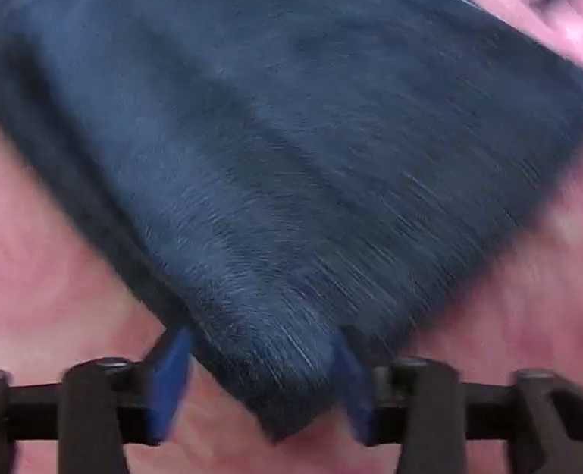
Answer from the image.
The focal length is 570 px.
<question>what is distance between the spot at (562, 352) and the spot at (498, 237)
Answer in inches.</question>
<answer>1.9 inches</answer>
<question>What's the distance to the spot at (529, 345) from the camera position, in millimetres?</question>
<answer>185 millimetres</answer>
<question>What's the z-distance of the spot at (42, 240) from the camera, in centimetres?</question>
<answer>25.4 centimetres</answer>
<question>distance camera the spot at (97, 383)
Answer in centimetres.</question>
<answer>9.3 centimetres</answer>
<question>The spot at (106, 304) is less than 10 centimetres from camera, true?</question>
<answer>no</answer>
